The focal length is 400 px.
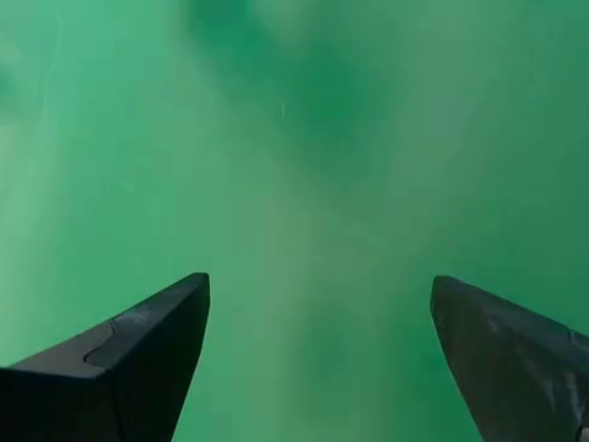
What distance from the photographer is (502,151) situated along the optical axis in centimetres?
16.6

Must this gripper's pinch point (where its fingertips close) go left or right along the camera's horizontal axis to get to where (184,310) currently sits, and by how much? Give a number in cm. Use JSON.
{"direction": "left", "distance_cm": 2.9}

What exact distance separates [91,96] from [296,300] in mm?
168

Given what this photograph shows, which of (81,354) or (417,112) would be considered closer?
(81,354)

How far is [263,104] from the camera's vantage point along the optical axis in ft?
0.65

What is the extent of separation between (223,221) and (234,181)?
2.0cm

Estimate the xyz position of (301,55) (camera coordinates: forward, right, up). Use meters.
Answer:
(0.196, 0.003, 0.081)

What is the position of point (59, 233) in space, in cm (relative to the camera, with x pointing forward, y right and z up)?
(21.3, -13.1, -0.7)

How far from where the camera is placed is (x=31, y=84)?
0.786ft

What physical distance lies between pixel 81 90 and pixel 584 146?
253 millimetres

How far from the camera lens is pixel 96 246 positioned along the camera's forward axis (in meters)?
0.21

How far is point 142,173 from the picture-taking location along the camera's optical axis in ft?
0.68

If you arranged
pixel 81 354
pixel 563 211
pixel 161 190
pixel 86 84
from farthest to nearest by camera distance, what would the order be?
pixel 86 84 > pixel 161 190 > pixel 563 211 > pixel 81 354

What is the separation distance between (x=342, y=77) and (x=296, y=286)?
9.9cm

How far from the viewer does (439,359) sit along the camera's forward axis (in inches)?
6.18

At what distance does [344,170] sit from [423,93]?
4.8 centimetres

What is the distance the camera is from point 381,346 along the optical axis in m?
0.16

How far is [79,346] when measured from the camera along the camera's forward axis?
0.06 metres

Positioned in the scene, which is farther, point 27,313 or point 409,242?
point 27,313

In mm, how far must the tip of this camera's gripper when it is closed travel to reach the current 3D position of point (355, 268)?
65

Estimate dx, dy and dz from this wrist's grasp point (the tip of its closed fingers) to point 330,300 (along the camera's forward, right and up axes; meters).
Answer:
(0.062, 0.011, -0.014)

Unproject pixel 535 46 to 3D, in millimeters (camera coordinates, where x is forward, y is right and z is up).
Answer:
(170, 100, 73)

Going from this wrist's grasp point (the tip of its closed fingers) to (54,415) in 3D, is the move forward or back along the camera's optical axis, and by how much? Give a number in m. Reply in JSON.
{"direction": "back", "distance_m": 0.059}

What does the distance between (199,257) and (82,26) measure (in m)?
0.17

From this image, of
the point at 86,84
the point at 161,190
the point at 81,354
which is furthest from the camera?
the point at 86,84

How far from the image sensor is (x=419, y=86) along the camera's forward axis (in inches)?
7.04

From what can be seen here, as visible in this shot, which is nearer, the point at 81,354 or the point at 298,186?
the point at 81,354
